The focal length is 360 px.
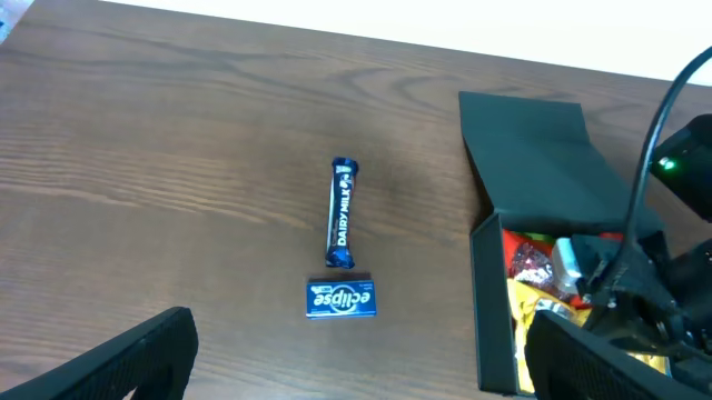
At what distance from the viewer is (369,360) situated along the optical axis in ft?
1.307

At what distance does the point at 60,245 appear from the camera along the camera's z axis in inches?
16.67

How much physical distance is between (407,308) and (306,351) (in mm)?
125

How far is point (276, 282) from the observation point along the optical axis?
425 mm

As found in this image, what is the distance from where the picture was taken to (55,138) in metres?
0.481

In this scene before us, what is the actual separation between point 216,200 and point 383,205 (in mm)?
215

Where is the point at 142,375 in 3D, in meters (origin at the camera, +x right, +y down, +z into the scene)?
(-0.045, 0.036, 0.074)

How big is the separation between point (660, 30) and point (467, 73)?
29.4 cm

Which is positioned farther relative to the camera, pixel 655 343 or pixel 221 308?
pixel 221 308

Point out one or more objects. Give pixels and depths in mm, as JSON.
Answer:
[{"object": "small blue eclipse pack", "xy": [342, 299], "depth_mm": 401}, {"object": "Dairy Milk bar", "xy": [343, 213], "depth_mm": 435}]

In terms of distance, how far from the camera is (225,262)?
16.95 inches

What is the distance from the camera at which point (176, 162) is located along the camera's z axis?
1.577ft

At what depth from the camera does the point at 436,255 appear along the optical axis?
45.5 cm

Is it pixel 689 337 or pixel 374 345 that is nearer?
pixel 689 337

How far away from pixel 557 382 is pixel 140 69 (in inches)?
25.19

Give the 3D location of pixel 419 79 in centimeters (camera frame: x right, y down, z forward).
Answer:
(9.8, -19.2, 57.4)

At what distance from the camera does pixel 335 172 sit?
467mm

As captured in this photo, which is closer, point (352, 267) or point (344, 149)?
point (352, 267)
